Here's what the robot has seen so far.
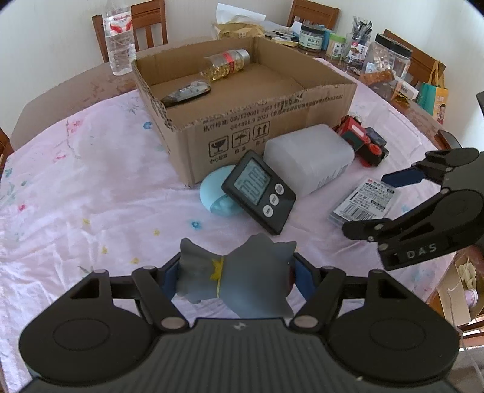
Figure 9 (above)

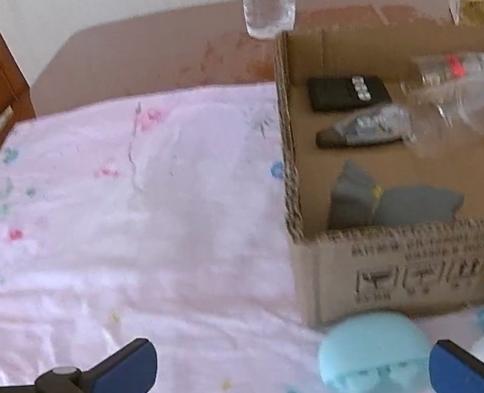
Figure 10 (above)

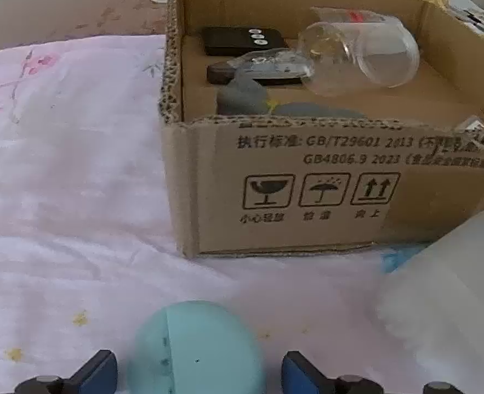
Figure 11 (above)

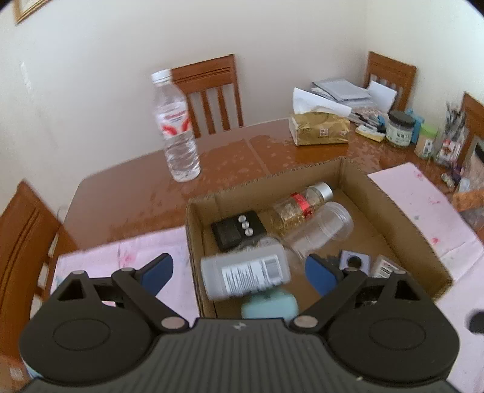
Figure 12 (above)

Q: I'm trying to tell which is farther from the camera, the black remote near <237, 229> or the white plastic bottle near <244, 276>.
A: The black remote
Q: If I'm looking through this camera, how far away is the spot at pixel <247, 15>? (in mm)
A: Approx. 839 millimeters
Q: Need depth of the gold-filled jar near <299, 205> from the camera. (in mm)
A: Approx. 279 millimeters
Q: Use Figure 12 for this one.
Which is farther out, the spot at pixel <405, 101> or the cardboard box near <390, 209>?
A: The spot at pixel <405, 101>
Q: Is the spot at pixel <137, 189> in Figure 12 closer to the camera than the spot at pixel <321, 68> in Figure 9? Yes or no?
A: No
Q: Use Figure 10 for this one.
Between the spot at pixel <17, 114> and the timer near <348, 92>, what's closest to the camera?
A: The timer near <348, 92>
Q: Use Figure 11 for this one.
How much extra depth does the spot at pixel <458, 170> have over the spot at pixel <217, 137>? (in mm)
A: Approx. 27 millimeters
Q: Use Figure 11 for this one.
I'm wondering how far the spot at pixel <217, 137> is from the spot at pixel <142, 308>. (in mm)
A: Approx. 81 millimeters
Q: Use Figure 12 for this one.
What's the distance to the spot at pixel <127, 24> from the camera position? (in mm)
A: Approx. 706 millimeters
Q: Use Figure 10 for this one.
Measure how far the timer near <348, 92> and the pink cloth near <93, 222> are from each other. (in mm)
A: Approx. 231 millimeters
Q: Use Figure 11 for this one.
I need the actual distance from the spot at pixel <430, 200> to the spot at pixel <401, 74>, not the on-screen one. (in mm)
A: Approx. 144 millimeters
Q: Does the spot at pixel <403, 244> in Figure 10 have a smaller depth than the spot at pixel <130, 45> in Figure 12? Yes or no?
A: Yes
